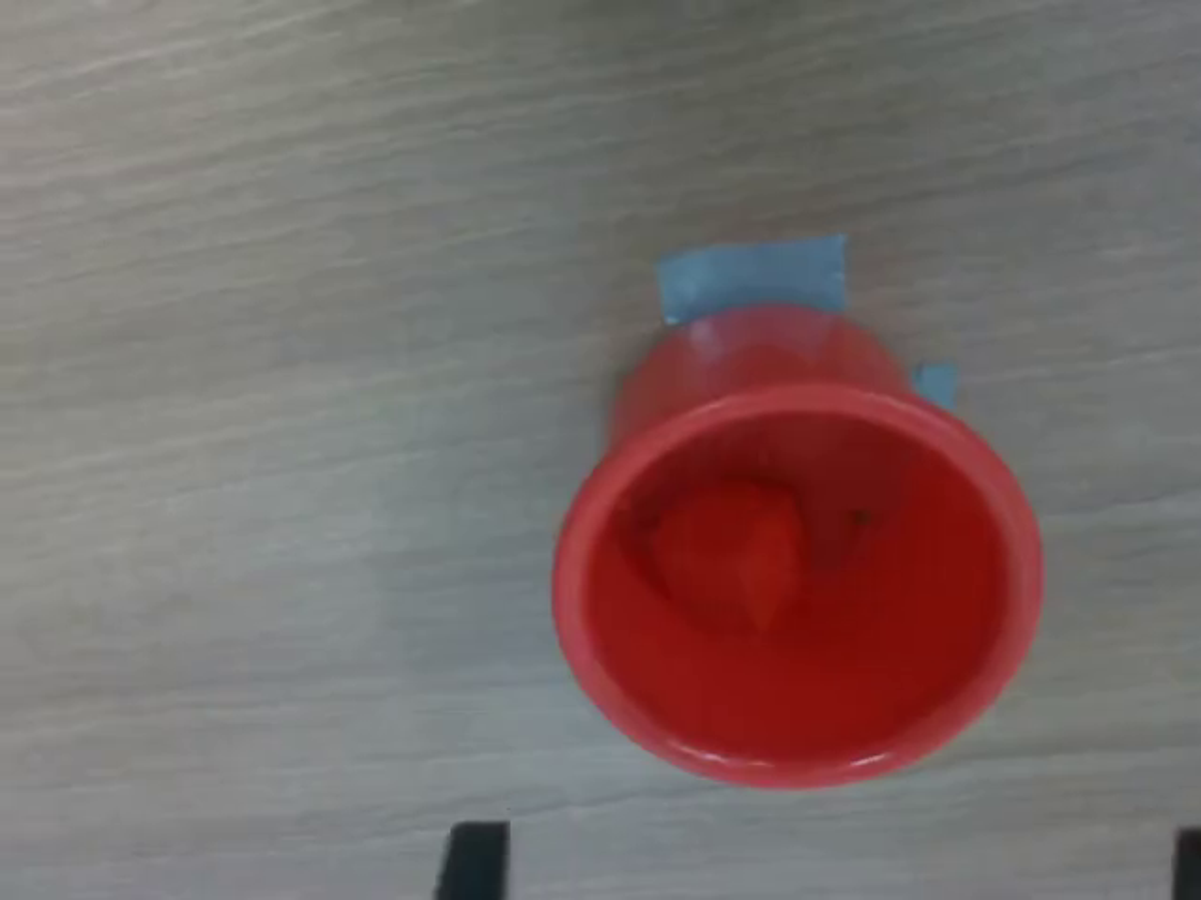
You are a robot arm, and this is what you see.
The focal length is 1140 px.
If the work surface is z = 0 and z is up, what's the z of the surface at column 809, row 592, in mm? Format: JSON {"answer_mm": 18}
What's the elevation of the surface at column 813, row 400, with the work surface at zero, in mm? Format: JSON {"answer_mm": 73}
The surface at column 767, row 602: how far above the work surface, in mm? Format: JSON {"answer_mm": 28}
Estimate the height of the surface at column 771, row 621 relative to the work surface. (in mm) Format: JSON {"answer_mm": 26}
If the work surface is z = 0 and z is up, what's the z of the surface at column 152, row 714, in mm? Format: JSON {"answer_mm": 0}
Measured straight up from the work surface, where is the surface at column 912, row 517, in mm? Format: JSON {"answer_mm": 24}
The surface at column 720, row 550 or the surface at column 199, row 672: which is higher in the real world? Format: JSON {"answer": "surface at column 720, row 550"}
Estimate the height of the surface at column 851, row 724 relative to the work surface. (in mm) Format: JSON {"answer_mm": 65}
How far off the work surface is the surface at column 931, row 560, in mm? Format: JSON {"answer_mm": 41}
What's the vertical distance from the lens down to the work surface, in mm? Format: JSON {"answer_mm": 265}
